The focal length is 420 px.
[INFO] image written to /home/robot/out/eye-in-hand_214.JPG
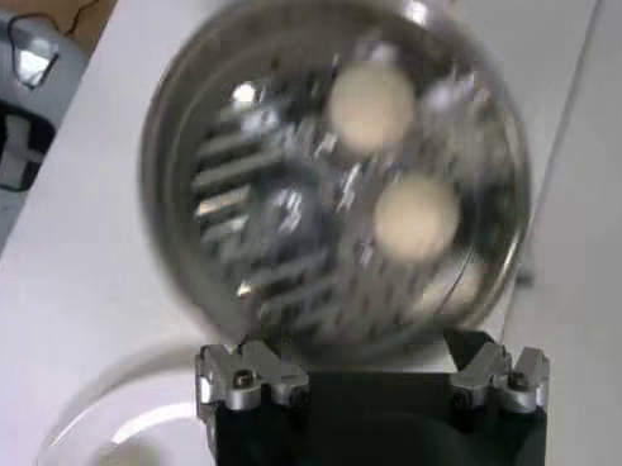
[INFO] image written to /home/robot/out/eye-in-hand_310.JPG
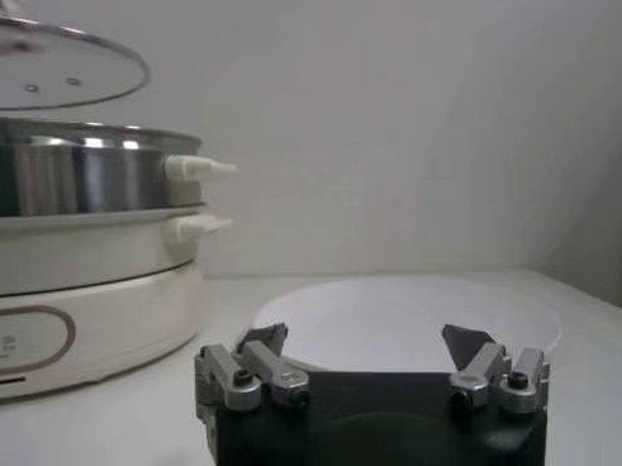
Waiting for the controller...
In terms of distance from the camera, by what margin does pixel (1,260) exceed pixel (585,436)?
~7.5 centimetres
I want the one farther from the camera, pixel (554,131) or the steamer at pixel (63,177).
Pixel (554,131)
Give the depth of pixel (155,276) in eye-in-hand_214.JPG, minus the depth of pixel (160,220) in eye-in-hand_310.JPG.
8.5 centimetres
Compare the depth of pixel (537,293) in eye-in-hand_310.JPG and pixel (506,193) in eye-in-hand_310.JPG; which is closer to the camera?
Pixel (537,293) in eye-in-hand_310.JPG
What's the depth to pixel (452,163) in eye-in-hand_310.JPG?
~73.9 centimetres
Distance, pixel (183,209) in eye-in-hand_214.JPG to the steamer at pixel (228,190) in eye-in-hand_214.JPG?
~4.2 centimetres
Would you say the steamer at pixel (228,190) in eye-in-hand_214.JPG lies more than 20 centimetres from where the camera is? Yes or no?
Yes
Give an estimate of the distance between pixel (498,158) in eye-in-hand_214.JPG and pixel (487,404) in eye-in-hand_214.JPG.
~24.0 centimetres
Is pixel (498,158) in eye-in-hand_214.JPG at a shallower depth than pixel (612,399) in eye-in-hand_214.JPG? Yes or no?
Yes
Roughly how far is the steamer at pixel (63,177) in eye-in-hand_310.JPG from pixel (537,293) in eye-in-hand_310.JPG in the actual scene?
~60.7 centimetres
